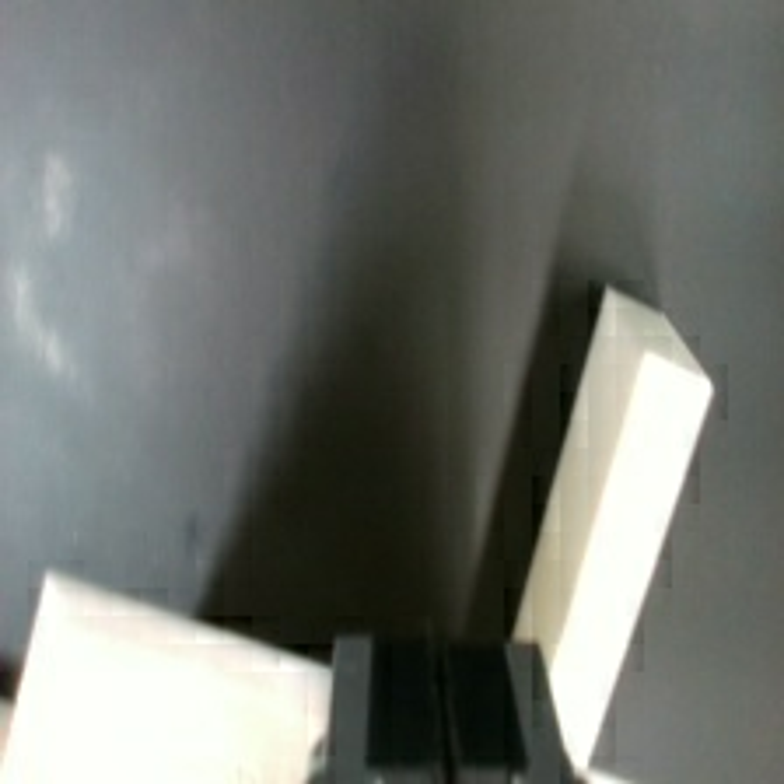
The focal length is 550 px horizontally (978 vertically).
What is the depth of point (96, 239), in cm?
17.0
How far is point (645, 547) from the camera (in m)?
0.163
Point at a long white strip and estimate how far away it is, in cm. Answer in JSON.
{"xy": [642, 407], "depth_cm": 15.3}
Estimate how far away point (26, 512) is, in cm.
19.4
